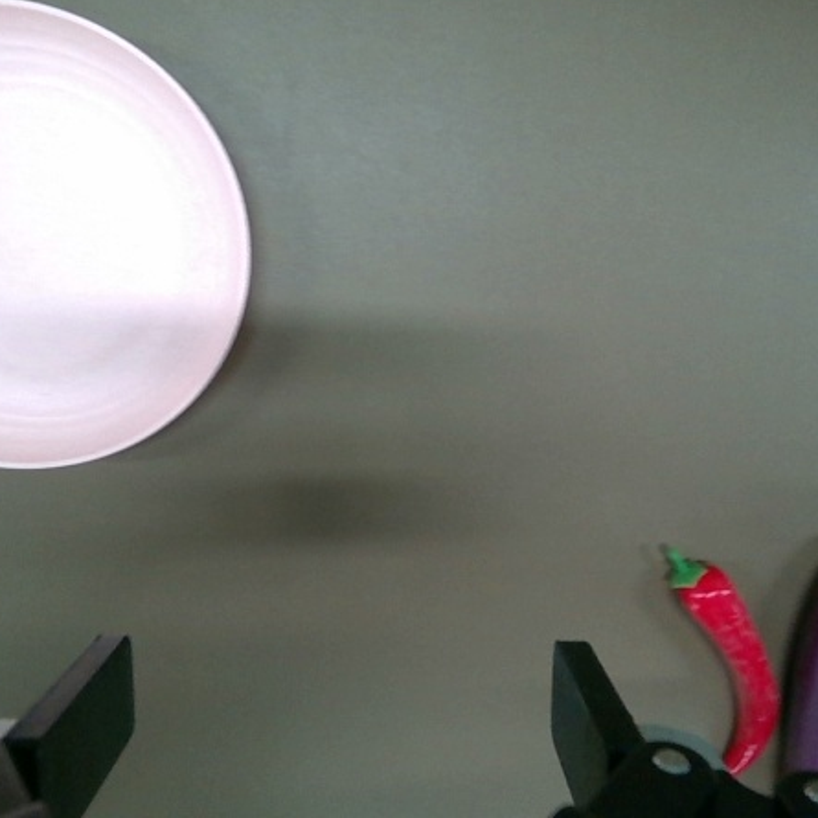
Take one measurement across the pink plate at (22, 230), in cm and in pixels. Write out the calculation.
Physical size: about 19.6 cm
Edge pixels: (22, 0), (22, 467)
Size in the image = 467 - 0 = 467 px
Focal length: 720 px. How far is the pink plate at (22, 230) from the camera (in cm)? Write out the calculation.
Distance = focal length * physical size / size in the image = 720 * 19.6 / 467 = 30.2 cm
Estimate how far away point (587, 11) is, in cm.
34.0
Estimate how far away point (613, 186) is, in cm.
35.9
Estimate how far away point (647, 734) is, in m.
0.430
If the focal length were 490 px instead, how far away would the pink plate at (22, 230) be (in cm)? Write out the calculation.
Distance = focal length * physical size / size in the image = 490 * 19.6 / 467 = 20.6 cm
